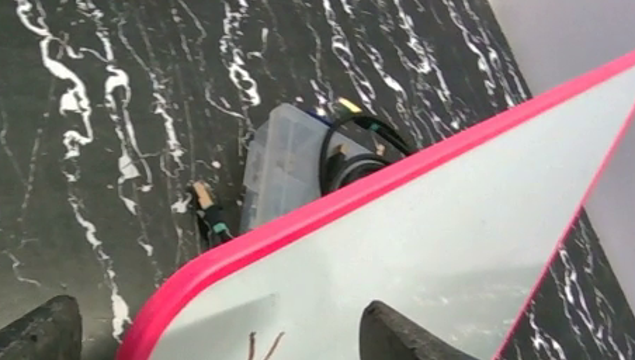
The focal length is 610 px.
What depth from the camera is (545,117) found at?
0.909 ft

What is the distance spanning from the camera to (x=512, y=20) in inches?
38.80

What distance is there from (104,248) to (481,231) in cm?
24.1

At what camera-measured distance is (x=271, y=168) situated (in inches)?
18.97

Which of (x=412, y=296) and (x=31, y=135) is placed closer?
(x=412, y=296)

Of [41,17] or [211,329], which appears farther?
[41,17]

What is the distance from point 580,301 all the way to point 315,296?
688 millimetres

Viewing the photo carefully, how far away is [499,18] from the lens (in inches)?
38.56

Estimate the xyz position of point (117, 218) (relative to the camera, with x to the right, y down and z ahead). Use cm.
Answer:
(-13.9, 2.7, 40.8)

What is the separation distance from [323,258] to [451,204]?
79mm

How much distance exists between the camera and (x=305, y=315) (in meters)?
0.185

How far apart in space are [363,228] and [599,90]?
200 millimetres

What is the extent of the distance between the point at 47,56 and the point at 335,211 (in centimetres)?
34.3

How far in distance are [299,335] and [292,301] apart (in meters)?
0.021

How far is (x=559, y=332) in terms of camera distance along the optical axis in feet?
2.371

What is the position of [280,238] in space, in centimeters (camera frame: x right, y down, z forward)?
(-0.9, 1.4, 14.7)

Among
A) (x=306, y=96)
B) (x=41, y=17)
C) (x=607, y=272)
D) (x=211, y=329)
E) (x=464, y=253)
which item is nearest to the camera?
(x=211, y=329)

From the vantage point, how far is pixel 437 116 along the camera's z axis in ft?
2.440

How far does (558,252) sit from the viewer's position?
79.7 centimetres

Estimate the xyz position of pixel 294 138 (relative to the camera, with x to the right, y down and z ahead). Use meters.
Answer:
(-0.020, -0.033, 0.500)

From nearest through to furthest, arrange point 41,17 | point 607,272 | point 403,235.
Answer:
point 403,235
point 41,17
point 607,272

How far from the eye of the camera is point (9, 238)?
0.351 m

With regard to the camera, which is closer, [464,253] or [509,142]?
[509,142]
